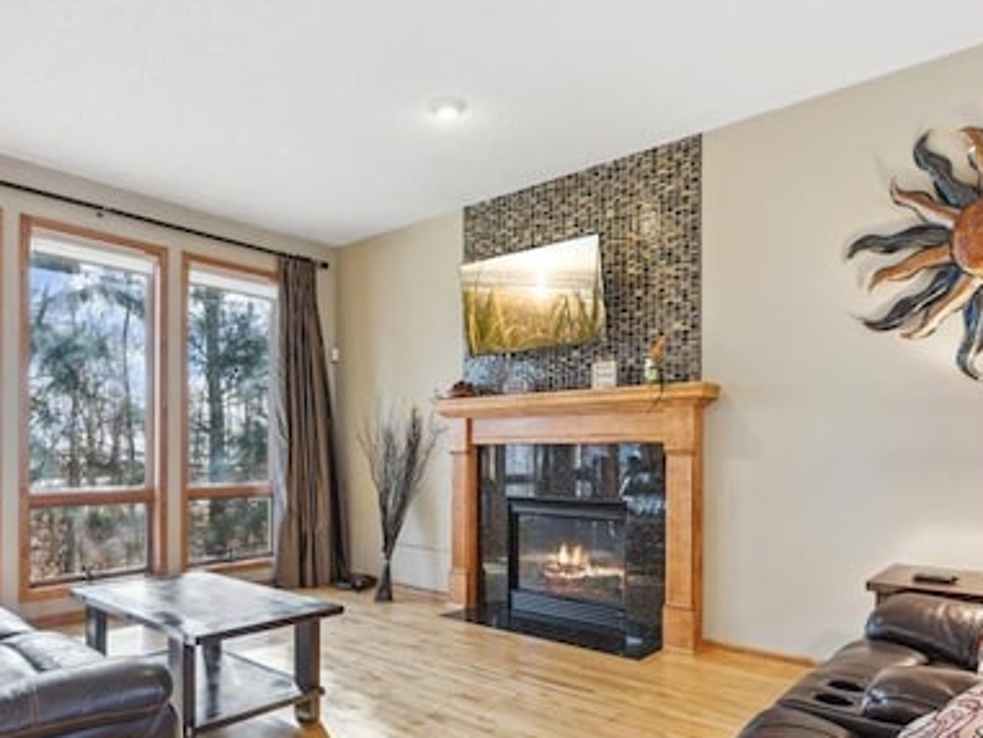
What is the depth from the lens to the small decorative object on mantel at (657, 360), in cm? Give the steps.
Edge pixels: (658, 331), (651, 385)
Real span across the line of sight ≈ 30.6 cm
Span in pixels = √((658 - 651)² + (385 - 331)²) = 54 px
Focal length ≈ 710 px
Distance = focal length × real span / span in pixels = 710 × 30.6 / 54 = 402.3 cm
